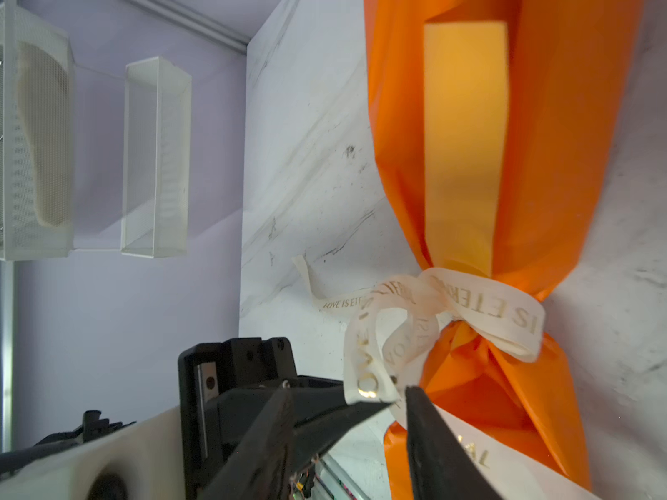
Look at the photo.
Prompt: Give the depth of the point at (582,471) relative to the camera. No need to be exact. Tell me briefly.
Response: It's about 143 millimeters away.

Prompt: depth from camera for the point at (589,341)
No need to be exact. Tell me briefly.
Response: 176 millimeters, roughly.

Prompt: Am I right that the point at (648,108) is closer to the camera than the point at (88,65), or not? (yes/no)
Response: Yes.

Prompt: Estimate how far from the lens the point at (220,336) is. No need to be exact. Tell me briefly.
Response: I'd estimate 742 millimeters.

Prompt: How far from the camera would you say the point at (411,352) is? No need to be exact. Tell me briefly.
Response: I'd estimate 141 millimeters.

Prompt: Along the viewing direction, how far away is the point at (145,201)? No need to be exact. Tell me briefly.
Response: I'd estimate 581 millimeters.

Prompt: Taking depth into account, what's the distance between the point at (411,352) and the point at (220,336)? No need to be exact. Tell me briefly.
Response: Around 703 millimeters.

